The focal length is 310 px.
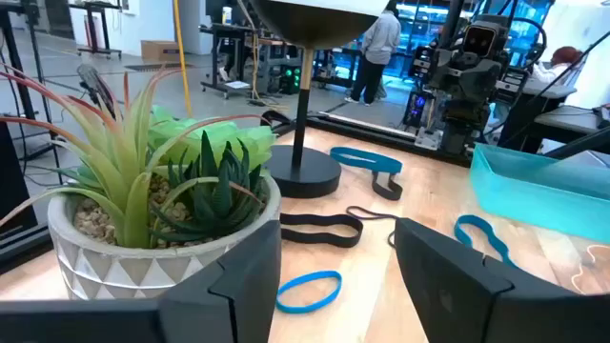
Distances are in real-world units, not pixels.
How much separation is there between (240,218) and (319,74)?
4.99 m

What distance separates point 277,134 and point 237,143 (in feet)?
1.60

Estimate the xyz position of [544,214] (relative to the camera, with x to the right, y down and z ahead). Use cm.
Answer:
(36.4, 6.1, 46.9)

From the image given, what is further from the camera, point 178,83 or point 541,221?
point 178,83

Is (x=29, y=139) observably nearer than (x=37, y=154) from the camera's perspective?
No

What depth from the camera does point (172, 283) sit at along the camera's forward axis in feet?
0.52

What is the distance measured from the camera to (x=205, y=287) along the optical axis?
62 millimetres

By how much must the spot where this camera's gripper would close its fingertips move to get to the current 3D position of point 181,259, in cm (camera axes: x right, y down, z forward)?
(-7.3, 2.3, 4.4)

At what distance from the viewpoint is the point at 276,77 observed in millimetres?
4693

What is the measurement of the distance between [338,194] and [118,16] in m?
5.22

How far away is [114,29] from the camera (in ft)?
14.28

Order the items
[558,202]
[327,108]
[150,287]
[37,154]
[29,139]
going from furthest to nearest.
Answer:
1. [327,108]
2. [29,139]
3. [37,154]
4. [558,202]
5. [150,287]

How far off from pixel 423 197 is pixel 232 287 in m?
0.50

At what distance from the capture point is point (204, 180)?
16.3cm

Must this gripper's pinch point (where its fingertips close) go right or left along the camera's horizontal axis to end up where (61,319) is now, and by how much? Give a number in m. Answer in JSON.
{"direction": "left", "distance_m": 0.038}

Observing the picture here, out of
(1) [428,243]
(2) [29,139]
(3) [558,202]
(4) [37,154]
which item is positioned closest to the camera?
(1) [428,243]

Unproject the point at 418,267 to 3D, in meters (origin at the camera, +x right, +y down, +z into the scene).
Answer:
(0.032, 0.026, 0.088)

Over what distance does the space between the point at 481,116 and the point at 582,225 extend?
271 millimetres

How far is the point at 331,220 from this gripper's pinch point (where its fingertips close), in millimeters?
295

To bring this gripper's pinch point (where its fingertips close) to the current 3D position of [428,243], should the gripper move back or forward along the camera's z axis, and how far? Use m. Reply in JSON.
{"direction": "back", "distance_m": 0.027}

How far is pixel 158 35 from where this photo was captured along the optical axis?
465.2 centimetres

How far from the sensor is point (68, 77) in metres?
3.16

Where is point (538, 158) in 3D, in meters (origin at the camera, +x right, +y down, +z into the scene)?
(0.449, -0.032, 0.593)

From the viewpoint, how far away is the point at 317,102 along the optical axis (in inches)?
157.16

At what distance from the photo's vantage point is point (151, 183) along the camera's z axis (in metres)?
0.19

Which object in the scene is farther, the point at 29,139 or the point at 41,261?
the point at 29,139

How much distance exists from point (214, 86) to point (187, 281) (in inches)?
181.11
